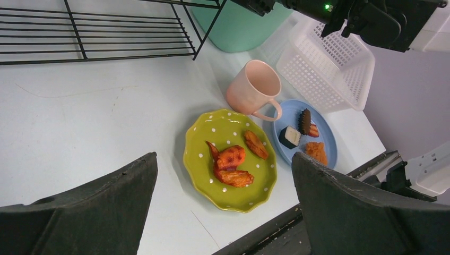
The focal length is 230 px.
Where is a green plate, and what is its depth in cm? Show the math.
Position in the image: (221, 126)
Edge pixels: (192, 126), (269, 195)
Size in pixels = sqrt((269 - 192)^2 + (195 - 126)^2) = 103 px
Physical size: about 18.9 cm
Distance from the camera = focal length * physical size / size in pixels = 230 * 18.9 / 103 = 42.2 cm
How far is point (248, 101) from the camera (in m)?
0.455
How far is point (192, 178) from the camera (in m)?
0.363
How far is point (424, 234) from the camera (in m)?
0.051
